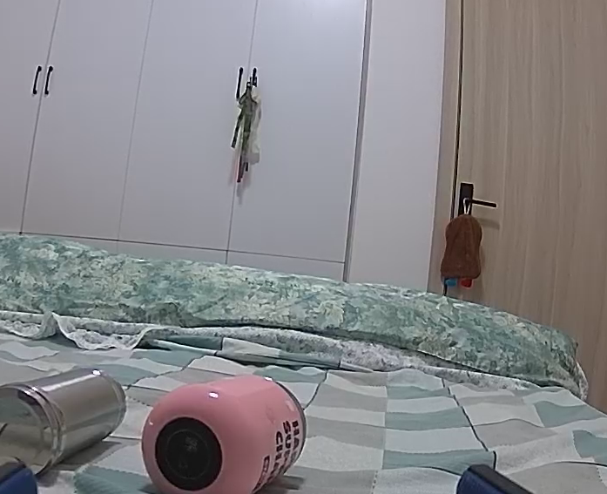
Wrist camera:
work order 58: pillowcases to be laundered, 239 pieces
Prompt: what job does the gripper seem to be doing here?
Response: it looks like it's about to handle the containers lying on the bed, though it isn't clear exactly what it'll do with them.

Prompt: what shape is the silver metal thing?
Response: it's a cylinder lying on its side.

Prompt: what is distance of the steel cup near (49,419) to the camera
Measure in m. Number only.
Response: 0.39

Prompt: Looking at this photo, would you say pixel (100,224) is nearer to the camera than pixel (27,294)? Reply YES or NO.
Response: NO.

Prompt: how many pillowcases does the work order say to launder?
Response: it says 239 pieces.

Prompt: What depth would a depth sensor at the camera report for the pink cup near (221,441), in m? Number only.
Response: 0.37

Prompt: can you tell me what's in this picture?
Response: a bedroom seen from low over a bed, with a pink container and a silver metal one lying on a checked sheet, a rolled-up floral bedcover behind them, and white wardrobes and a wooden door at the back.

Prompt: the depth at pixel (147,240), in m? Number only.
Response: 2.41

